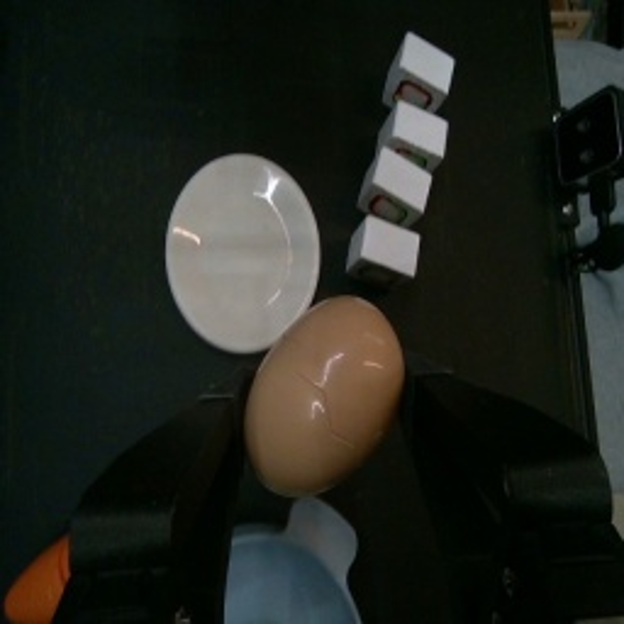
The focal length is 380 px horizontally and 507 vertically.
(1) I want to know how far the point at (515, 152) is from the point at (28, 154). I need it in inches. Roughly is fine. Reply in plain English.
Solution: Close to 14 inches.
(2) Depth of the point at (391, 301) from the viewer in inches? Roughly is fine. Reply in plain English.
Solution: Looks like 11 inches.
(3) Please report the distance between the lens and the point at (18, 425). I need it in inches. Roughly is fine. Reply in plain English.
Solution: The depth is 9 inches.
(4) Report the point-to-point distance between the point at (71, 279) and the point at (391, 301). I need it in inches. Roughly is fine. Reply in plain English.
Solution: Around 8 inches.
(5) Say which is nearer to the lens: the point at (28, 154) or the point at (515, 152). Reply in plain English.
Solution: It's the point at (28, 154).
